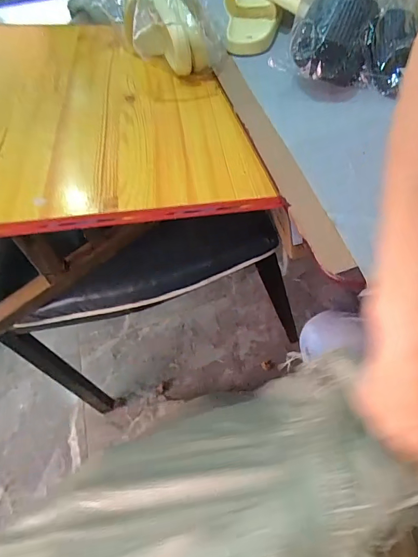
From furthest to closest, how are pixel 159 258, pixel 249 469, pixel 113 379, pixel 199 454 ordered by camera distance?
pixel 113 379 → pixel 159 258 → pixel 199 454 → pixel 249 469

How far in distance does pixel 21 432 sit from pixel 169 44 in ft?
3.386

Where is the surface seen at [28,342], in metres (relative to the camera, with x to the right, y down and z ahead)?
(-0.332, 0.119, 0.854)

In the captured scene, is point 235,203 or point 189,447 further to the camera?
point 189,447

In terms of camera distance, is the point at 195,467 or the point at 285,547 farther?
the point at 195,467

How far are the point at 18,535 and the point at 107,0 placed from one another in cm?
84.2

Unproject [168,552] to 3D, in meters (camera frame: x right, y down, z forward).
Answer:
(-0.026, 0.225, 0.358)

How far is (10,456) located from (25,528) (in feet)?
2.171

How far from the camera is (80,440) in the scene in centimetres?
109.7

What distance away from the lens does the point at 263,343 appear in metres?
1.130

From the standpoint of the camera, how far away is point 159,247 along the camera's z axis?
71.3 centimetres

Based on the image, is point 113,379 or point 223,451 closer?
point 223,451

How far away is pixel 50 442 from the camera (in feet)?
3.752

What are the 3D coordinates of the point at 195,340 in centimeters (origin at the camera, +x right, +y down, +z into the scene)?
(-1.9, 18.0, 123.3)

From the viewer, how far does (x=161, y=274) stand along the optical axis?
2.333ft

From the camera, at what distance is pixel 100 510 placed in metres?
0.486

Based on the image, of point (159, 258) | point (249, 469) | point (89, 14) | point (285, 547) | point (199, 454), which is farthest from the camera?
point (89, 14)

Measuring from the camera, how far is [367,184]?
42.6 cm

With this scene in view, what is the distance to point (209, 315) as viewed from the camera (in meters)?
1.254

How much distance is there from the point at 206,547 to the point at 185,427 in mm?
296

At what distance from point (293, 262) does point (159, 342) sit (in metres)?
0.478

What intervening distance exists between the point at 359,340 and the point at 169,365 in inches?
28.86

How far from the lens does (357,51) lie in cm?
51.0
